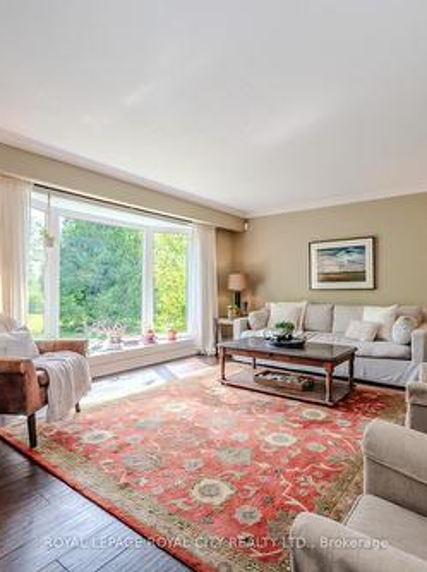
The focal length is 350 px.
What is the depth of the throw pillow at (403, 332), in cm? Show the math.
Edge pixels: (403, 315), (403, 345)
True size: about 32.6 cm
Size in the image = 345 - 315 = 30 px
Distance from the camera = focal length * true size / size in the image = 350 * 32.6 / 30 = 380.3 cm
